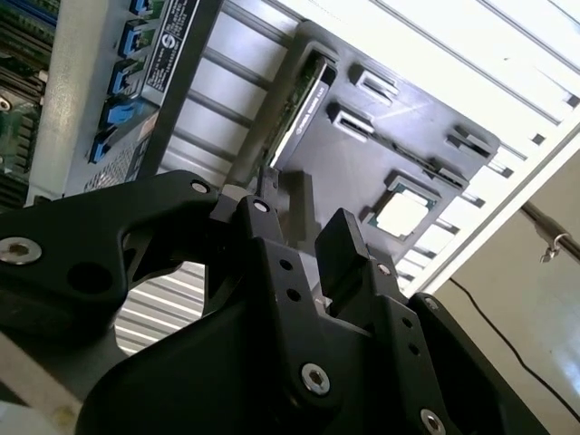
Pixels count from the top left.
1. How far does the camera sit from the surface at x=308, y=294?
About 3.2 inches from the camera.
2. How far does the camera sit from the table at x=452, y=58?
About 12.0 inches from the camera.
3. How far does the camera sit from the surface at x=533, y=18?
About 11.4 inches from the camera.
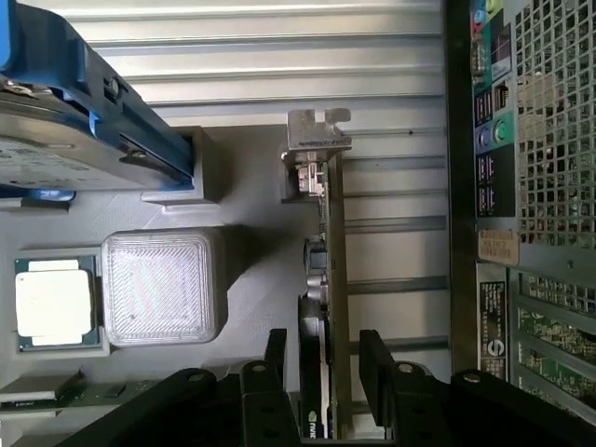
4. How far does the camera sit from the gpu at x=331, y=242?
About 6.0 inches from the camera.
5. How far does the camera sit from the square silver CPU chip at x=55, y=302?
About 8.3 inches from the camera.
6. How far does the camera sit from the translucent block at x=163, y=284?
About 3.5 inches from the camera.
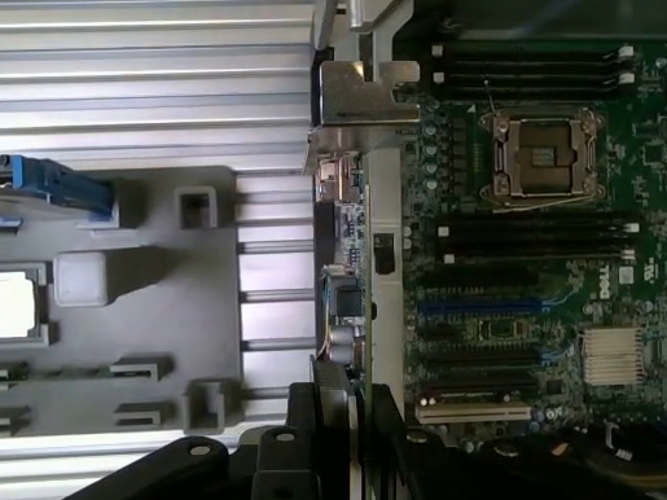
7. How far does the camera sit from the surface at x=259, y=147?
About 16.0 inches from the camera.
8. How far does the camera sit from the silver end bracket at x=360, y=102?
About 5.6 inches from the camera.
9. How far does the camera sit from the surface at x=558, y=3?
About 13.6 inches from the camera.
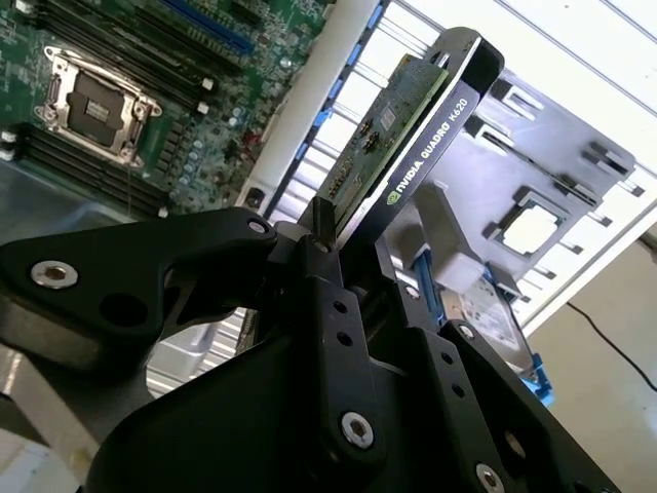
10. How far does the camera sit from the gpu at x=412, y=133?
About 4.7 inches from the camera.
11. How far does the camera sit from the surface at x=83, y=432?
About 2.3 inches from the camera.
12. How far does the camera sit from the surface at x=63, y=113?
About 14.1 inches from the camera.
